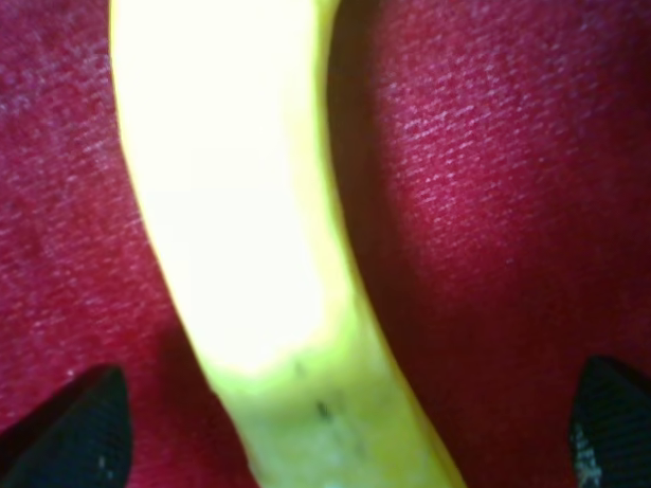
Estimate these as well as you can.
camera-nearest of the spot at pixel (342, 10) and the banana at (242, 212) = the banana at (242, 212)
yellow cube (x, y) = not in this picture
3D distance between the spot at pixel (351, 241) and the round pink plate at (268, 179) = no round pink plate in view
